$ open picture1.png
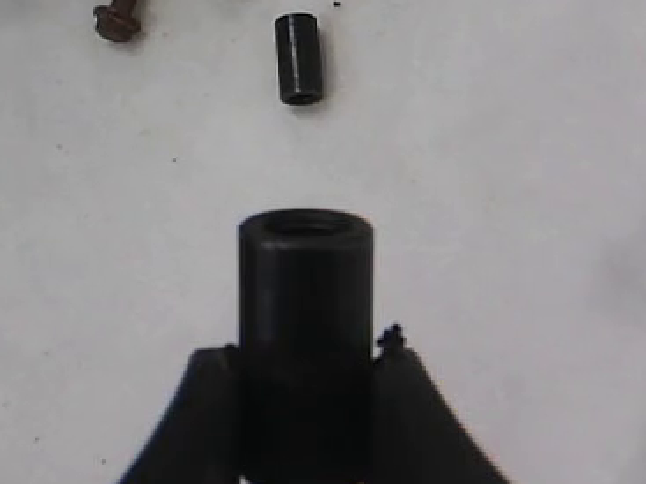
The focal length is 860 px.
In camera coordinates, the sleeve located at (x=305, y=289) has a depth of 10.9 cm.
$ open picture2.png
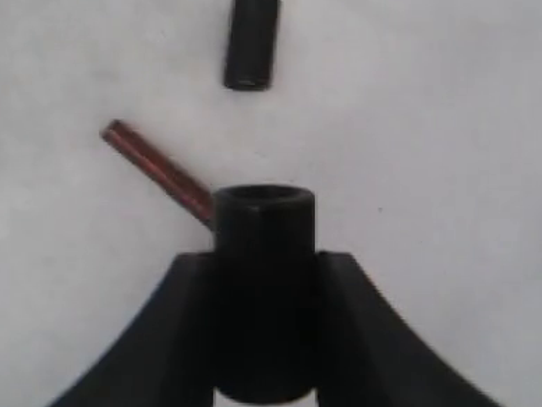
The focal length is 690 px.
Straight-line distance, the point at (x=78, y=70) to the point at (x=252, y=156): 6.9 cm.
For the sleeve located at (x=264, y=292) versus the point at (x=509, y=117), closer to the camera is the sleeve located at (x=264, y=292).
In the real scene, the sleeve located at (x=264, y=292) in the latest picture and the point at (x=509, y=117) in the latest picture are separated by 21.9 cm, point to point.
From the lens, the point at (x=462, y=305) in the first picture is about 33.5 cm away.
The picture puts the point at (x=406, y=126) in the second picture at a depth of 27.6 cm.
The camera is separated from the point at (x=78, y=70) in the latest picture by 23.0 cm.
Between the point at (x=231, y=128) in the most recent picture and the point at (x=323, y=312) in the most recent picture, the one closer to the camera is the point at (x=323, y=312) in the most recent picture.
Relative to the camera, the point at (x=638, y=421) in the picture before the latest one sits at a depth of 32.1 cm.
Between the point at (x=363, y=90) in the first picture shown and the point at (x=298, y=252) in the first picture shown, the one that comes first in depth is the point at (x=298, y=252) in the first picture shown.
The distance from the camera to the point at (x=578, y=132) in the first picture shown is 33.5 cm.
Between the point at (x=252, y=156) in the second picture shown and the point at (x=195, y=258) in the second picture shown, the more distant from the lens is the point at (x=252, y=156) in the second picture shown.
